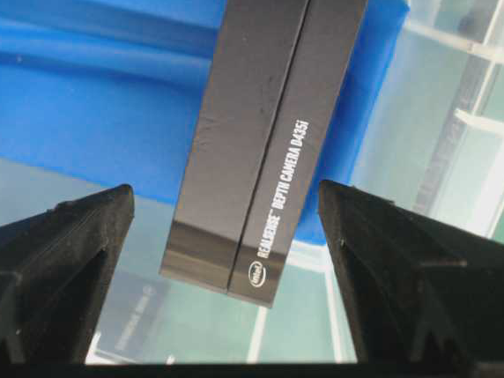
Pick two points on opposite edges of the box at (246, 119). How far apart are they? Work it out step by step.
True size ≈ 5.1 cm
Endpoints: (202, 106), (322, 142)
Apparent size = √((322 − 202)² + (142 − 106)²) = 125 px
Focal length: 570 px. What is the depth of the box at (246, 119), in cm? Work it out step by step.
Distance from the camera = focal length × true size / apparent size = 570 × 5.1 / 125 = 23.3 cm
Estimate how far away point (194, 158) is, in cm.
24.0
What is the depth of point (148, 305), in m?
0.365
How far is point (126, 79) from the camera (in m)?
0.326
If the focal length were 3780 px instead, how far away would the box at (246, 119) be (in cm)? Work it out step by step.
Distance from the camera = focal length × true size / apparent size = 3780 × 5.1 / 125 = 154.2 cm
